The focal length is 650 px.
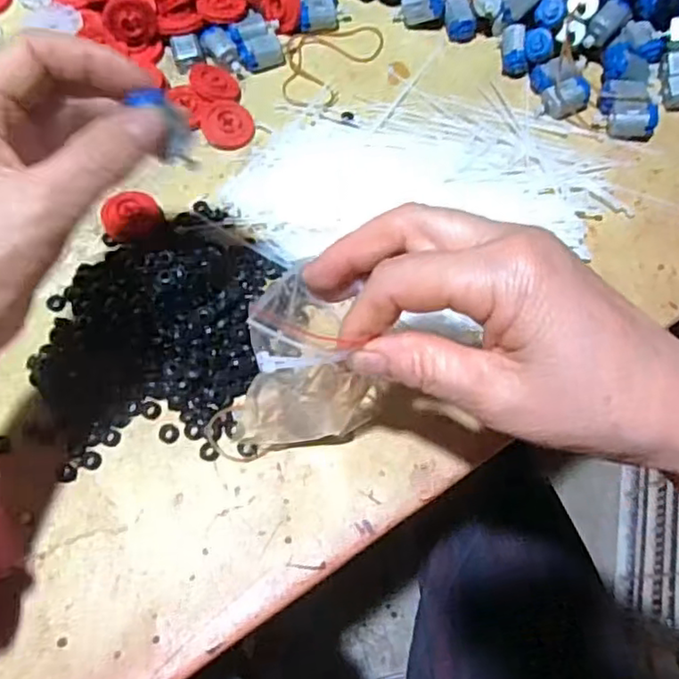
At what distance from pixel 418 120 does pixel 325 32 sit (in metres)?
0.10

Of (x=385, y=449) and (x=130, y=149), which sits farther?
(x=385, y=449)

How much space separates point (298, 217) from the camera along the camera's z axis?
379 millimetres

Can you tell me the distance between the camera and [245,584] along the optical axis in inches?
12.16

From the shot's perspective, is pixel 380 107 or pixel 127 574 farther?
pixel 380 107

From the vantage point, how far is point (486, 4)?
0.43 metres

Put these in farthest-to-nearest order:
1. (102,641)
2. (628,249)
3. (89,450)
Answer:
(628,249)
(89,450)
(102,641)

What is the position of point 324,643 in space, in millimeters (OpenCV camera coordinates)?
(-22, 455, 964)

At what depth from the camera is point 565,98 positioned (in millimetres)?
405

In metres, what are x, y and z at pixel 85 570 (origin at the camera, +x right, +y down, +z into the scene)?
(-0.124, 0.113, 0.315)

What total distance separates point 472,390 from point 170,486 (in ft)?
0.60

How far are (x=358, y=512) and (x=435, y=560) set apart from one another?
26.5cm

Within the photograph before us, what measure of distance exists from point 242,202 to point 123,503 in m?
0.18

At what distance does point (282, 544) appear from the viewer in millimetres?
316

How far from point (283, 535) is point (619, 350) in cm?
18.9

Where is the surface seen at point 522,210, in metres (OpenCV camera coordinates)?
(0.107, -0.075, 0.377)

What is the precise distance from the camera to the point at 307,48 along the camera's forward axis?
0.44m

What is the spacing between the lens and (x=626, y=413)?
199 millimetres

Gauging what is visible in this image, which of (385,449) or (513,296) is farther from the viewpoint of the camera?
(385,449)

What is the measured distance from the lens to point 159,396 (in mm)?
341

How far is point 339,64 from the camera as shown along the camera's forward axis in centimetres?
43.5

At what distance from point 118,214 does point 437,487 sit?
0.24m

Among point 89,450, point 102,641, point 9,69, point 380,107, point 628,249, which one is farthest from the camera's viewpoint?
point 380,107
